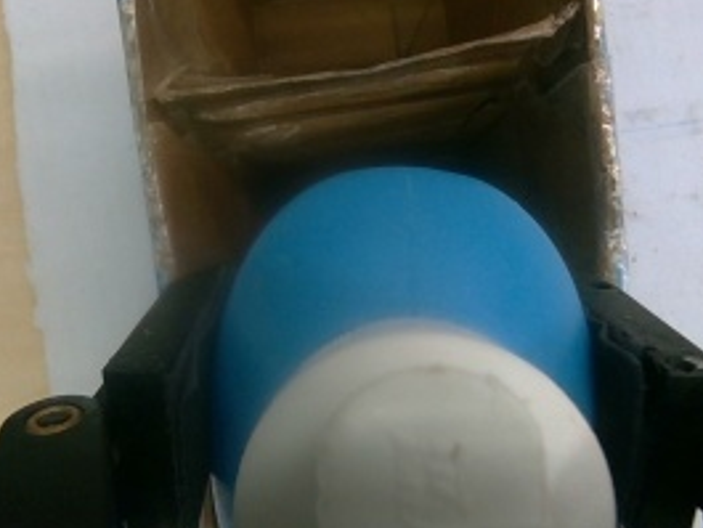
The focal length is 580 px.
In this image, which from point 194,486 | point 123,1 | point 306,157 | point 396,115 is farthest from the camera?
point 306,157

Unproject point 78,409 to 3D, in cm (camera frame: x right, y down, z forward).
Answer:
(-3.4, 1.8, 6.9)

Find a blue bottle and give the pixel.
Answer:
(404,282)

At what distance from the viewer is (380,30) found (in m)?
0.29

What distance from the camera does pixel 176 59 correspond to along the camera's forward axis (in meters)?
0.14

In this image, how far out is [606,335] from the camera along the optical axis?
0.09m

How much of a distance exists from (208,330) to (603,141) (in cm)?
9.4

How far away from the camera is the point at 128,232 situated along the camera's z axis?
297 millimetres

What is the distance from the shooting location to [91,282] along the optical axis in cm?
29.8

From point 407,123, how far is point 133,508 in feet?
0.50

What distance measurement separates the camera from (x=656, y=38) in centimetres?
29.2

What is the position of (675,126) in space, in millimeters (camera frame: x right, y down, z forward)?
(161, -69, 293)

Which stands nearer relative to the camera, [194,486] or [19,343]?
[194,486]

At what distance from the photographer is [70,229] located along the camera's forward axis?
298 mm

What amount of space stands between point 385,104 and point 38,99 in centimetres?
22.1

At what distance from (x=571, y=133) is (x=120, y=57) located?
24.8 centimetres

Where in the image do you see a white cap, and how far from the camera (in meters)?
(423, 468), 0.055 meters

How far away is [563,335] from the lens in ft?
0.27

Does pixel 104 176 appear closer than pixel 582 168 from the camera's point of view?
No
